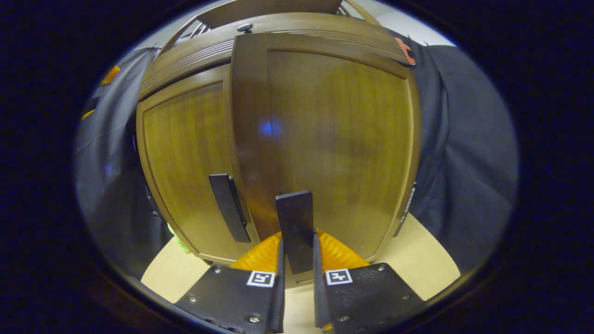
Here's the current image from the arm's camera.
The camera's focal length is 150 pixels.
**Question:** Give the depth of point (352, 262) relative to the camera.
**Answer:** The camera sees point (352, 262) at a depth of 7.9 centimeters.

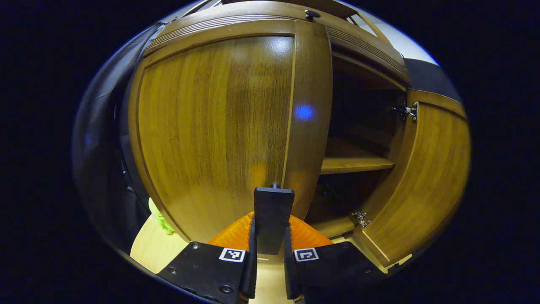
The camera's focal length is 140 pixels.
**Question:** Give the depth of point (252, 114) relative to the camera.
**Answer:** The camera sees point (252, 114) at a depth of 11.5 centimeters.

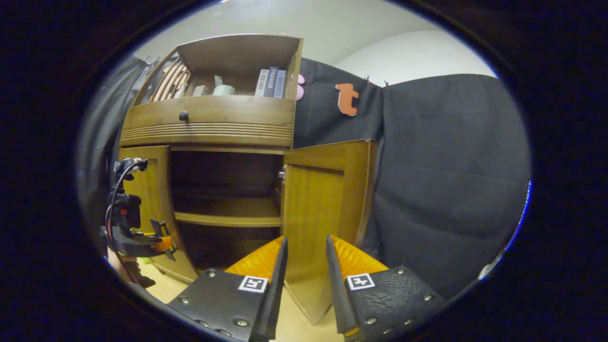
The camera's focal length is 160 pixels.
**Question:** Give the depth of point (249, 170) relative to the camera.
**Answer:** The camera sees point (249, 170) at a depth of 53.0 centimeters.

